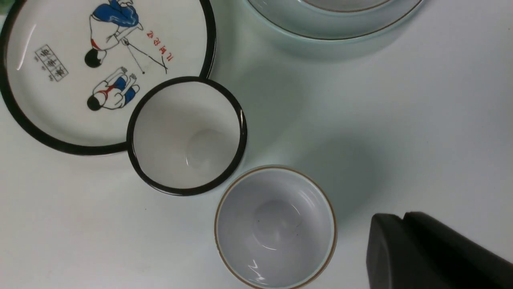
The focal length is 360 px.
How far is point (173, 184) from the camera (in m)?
0.233
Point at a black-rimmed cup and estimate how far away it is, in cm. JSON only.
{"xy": [187, 129], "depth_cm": 28.1}
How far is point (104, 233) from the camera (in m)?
0.298
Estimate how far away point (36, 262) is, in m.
0.299
